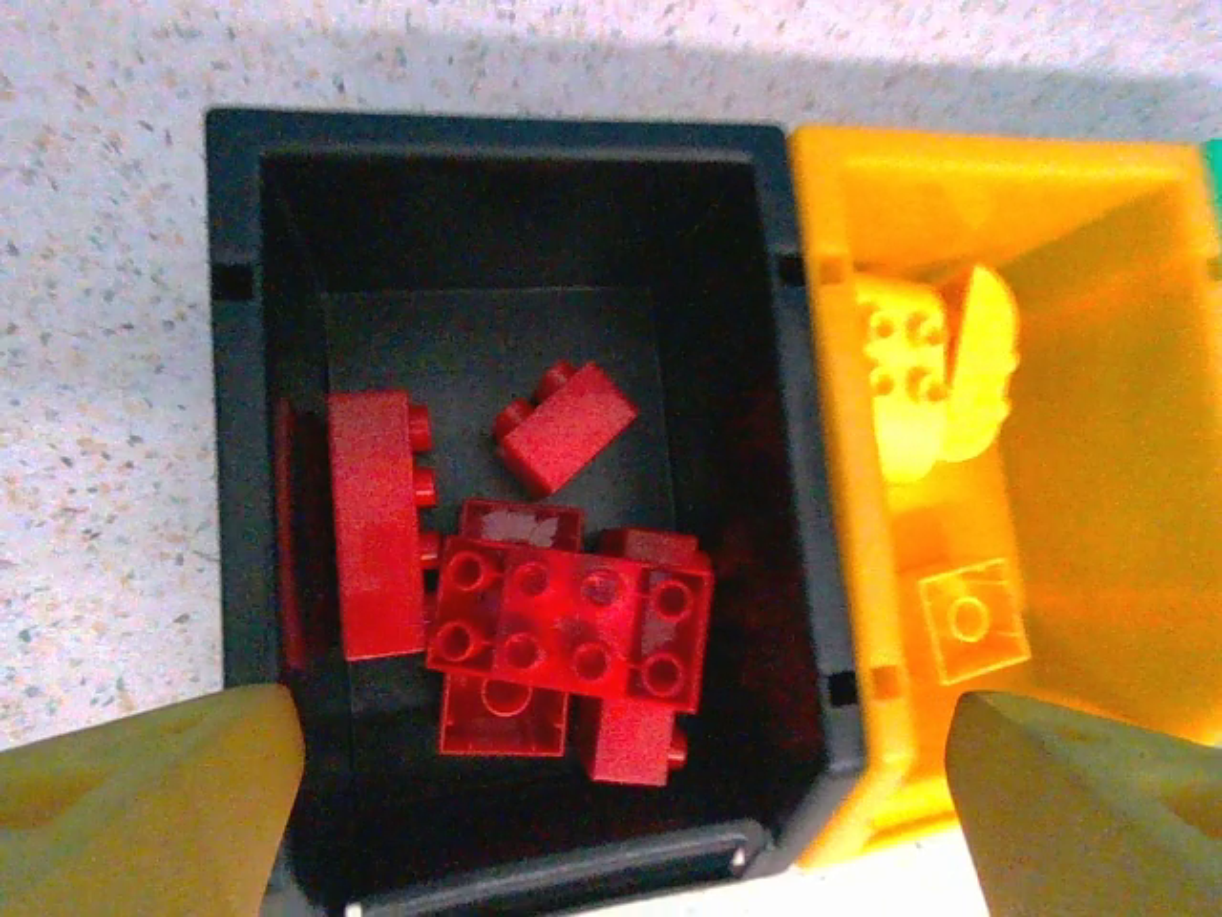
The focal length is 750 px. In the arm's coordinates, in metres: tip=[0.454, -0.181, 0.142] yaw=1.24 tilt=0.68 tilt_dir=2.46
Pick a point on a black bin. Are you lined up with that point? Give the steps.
Black bin: at (239, 383)
Where the gripper would land, going straight down: (530, 662)
Error right in the picture ~ -0.057 m
Error up in the picture ~ 0.053 m
Picture right, in the arm's axes = (cos(yaw), sin(yaw)) = (cos(1.24), sin(1.24)) = (0.325, 0.946)
Picture up, in the arm's axes = (-sin(yaw), cos(yaw)) = (-0.946, 0.325)
Move = error right * picture right + error up * picture up = -0.057 * (0.325, 0.946) + 0.053 * (-0.946, 0.325) = (-0.069, -0.037) m
Goal = tip + move = (0.454, -0.181) + (-0.069, -0.037) = (0.385, -0.218) m
Length of the move = sqrt((-0.069)**2 + (-0.037)**2) = 0.078 m
Lined up (within 0.02 m)? 0.078 >= 0.02, so no
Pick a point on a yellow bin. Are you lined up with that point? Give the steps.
Yellow bin: at (841, 383)
Where the gripper would land, going straight down: (530, 662)
Error right in the picture ~ 0.062 m
Error up in the picture ~ 0.060 m
Picture right, in the arm's axes = (cos(yaw), sin(yaw)) = (cos(1.24), sin(1.24)) = (0.325, 0.946)
Picture up, in the arm's axes = (-sin(yaw), cos(yaw)) = (-0.946, 0.325)
Move = error right * picture right + error up * picture up = 0.062 * (0.325, 0.946) + 0.060 * (-0.946, 0.325) = (-0.037, 0.078) m
Goal = tip + move = (0.454, -0.181) + (-0.037, 0.078) = (0.417, -0.103) m
Length of the move = sqrt((-0.037)**2 + 0.078**2) = 0.086 m
Lined up (within 0.02 m)? 0.086 >= 0.02, so no
